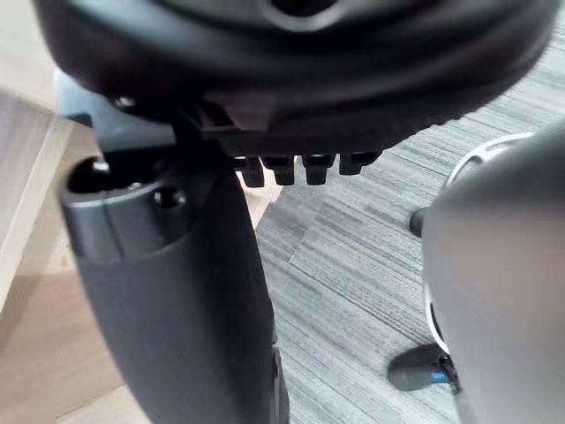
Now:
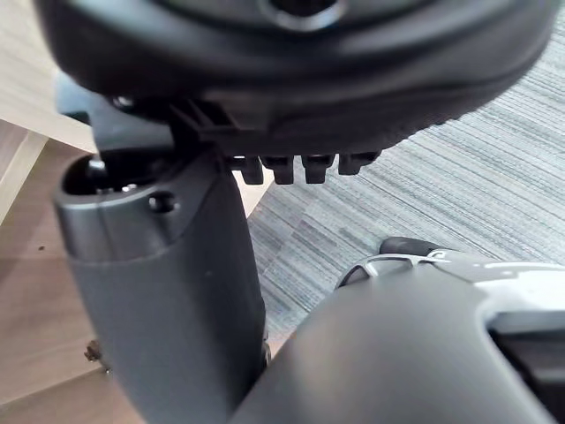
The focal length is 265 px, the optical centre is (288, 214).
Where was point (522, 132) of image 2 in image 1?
[546, 82]
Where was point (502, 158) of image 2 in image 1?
[530, 112]
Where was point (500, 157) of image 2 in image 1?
[527, 111]
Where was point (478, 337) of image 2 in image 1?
out of view
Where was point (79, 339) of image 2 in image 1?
hidden
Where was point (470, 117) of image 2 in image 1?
hidden
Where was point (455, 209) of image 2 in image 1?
hidden
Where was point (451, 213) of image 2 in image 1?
hidden
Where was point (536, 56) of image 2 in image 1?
on the gripper
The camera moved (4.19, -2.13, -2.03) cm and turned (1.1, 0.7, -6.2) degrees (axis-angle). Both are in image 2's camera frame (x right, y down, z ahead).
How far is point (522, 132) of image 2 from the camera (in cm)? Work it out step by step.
Match in image 1: (546, 82)
Lens distortion: too large to triangulate
Depth by eye ~ 50.9 cm
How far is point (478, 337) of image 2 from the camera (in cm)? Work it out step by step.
Match in image 1: out of view, so can't triangulate
Depth by eye ~ 6.3 cm
